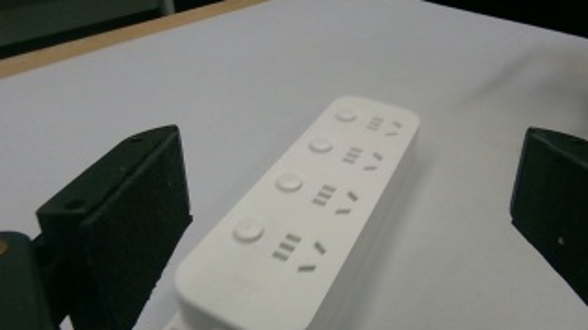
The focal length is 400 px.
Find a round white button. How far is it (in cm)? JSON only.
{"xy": [319, 143], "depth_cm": 26.6}
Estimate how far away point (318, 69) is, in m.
0.432
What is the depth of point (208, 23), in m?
0.540
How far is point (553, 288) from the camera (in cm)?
21.9
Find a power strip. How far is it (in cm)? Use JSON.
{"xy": [264, 273], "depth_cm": 18.7}
